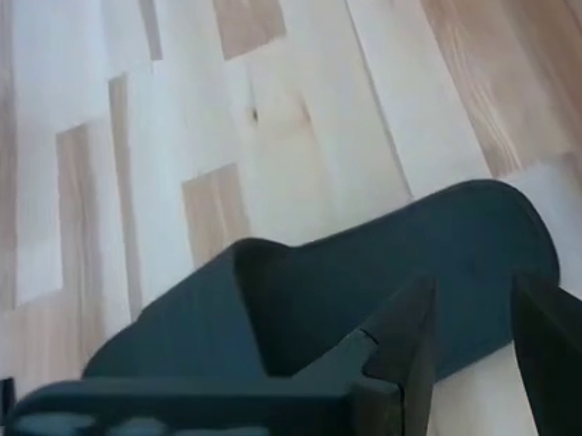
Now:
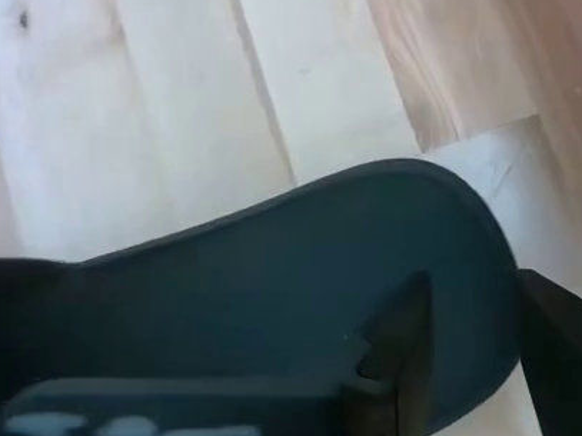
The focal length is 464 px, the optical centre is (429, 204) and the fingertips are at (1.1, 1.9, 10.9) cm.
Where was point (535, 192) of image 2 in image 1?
[572, 204]
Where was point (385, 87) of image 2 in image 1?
[468, 138]
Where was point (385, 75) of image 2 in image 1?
[468, 130]
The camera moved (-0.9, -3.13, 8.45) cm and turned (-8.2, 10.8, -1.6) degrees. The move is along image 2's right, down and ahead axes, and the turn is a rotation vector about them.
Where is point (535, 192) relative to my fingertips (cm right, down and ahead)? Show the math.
In image 1: (572, 204)
Lens distortion: small
With the camera's turn undone = (572, 204) rotated by (8.2, -10.8, 1.6) degrees = (482, 141)
Parallax in x = 482 − 535 = -53 px
Pixels from centre = 482 − 429 = 53 px
Depth = (focal length × move right − pixels from centre × move ahead) / parallax = (464 × (-0.9) − 53 × 8.45) / (-53) = (-417.6 − 447.85) / (-53) = -865.45 / (-53) = 16.3 cm
Right of the camera = (x − centre x) × depth / focal length = (535 − 429) × 16.3 / 464 = 3.7 cm
Down from the camera = (y − centre y) × depth / focal length = (192 − 204) × 16.3 / 464 = -0.4 cm
Offset = (right, down, depth) − fingertips = (3.7, -0.4, 16.3) − (1.1, 1.9, 10.9) = (2.6, -2.3, 5.4) cm
Would the fingertips close on that exact spot? no
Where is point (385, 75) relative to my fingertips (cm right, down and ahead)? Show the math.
In image 1: (468, 130)
Lens distortion: small, but there's too little parallax to triangulate reliably
Estimated depth ≈ 17.0 cm
Right of the camera = (x − centre x) × depth / focal length = (385 − 429) × 17.0 / 464 = -1.6 cm
Down from the camera = (y − centre y) × depth / focal length = (75 − 204) × 17.0 / 464 = -4.7 cm
Offset = (right, down, depth) − fingertips = (-1.6, -4.7, 17.0) − (1.1, 1.9, 10.9) = (-2.7, -6.6, 6.1) cm
Would the fingertips close on that exact spot? no
